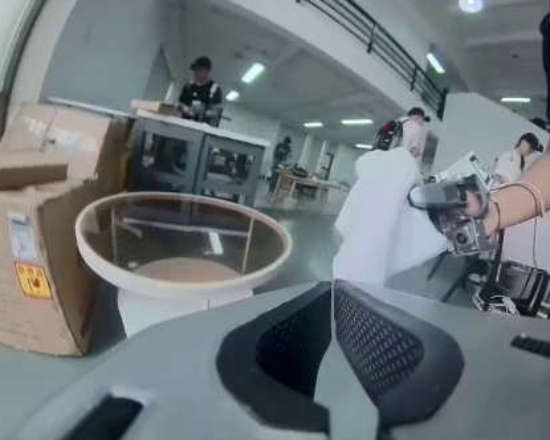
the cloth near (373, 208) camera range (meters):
0.21
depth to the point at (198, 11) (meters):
2.21
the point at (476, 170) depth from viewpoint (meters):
0.20
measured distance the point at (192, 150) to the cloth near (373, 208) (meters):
1.20
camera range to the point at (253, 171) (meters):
1.34
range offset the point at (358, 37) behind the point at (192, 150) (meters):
1.22
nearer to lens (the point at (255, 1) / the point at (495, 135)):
point at (255, 1)
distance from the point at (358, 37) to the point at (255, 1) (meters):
1.96
